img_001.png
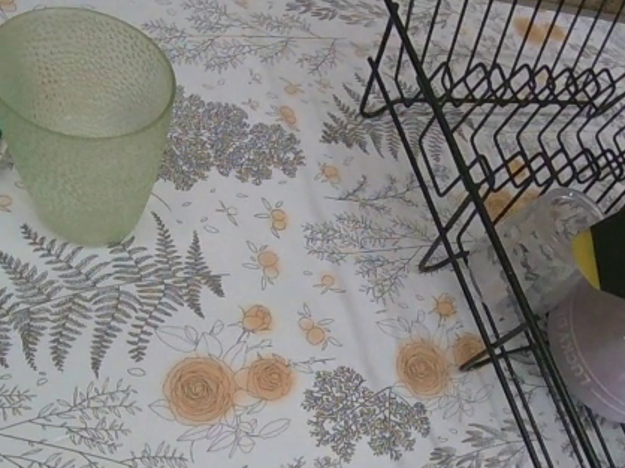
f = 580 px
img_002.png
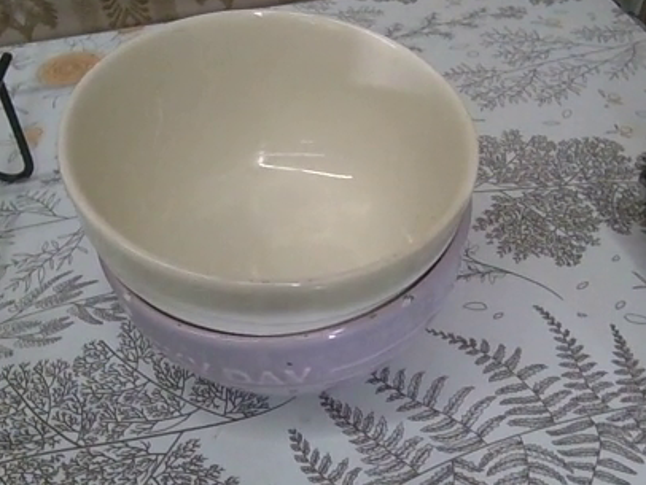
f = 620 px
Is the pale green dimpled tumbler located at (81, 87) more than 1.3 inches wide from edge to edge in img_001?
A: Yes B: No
A: Yes
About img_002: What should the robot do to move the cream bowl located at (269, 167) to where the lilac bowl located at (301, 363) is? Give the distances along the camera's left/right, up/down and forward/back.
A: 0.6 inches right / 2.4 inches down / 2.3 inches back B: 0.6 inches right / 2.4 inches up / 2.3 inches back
A: 0.6 inches right / 2.4 inches down / 2.3 inches back
